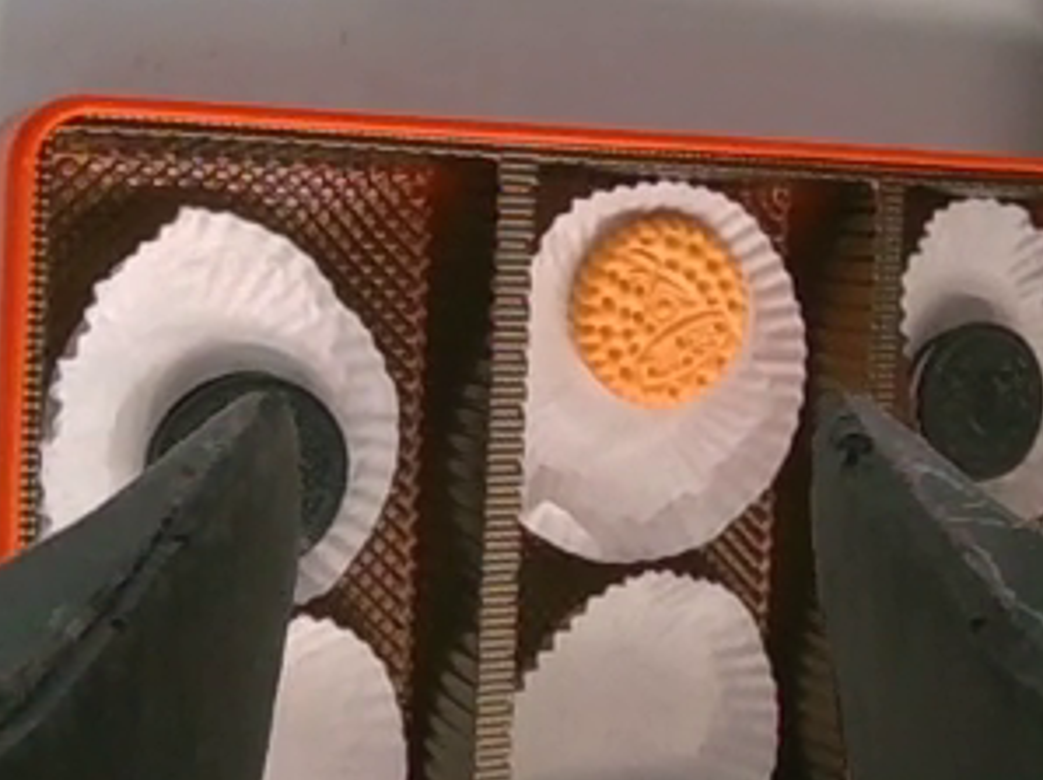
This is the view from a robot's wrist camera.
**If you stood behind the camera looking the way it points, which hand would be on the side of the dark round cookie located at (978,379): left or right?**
right

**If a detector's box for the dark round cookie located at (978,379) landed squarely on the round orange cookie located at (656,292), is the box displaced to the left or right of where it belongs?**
left

